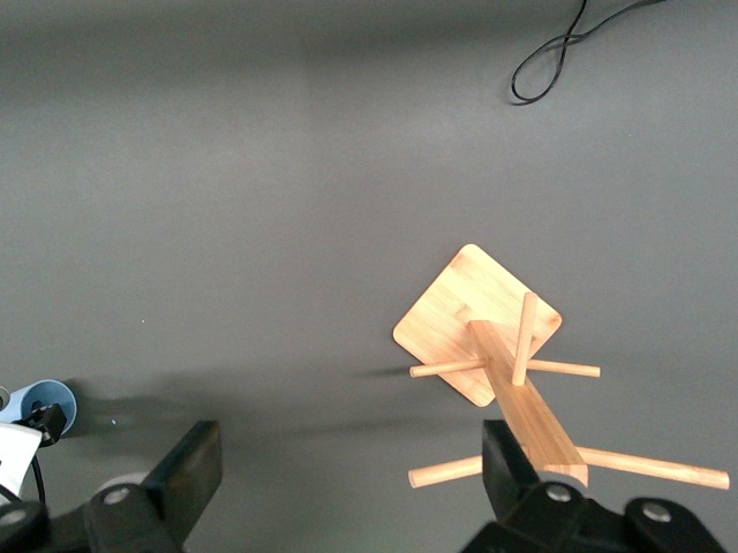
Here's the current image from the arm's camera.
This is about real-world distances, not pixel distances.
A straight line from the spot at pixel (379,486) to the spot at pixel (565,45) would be 62.4 cm long.
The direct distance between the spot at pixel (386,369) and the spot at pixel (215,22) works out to 49.5 cm.
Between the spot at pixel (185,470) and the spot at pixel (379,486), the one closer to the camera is the spot at pixel (185,470).
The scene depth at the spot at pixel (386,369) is 60.3 cm.
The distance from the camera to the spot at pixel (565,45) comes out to 53.0 cm.
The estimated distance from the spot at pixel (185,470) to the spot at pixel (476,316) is 48.7 cm.
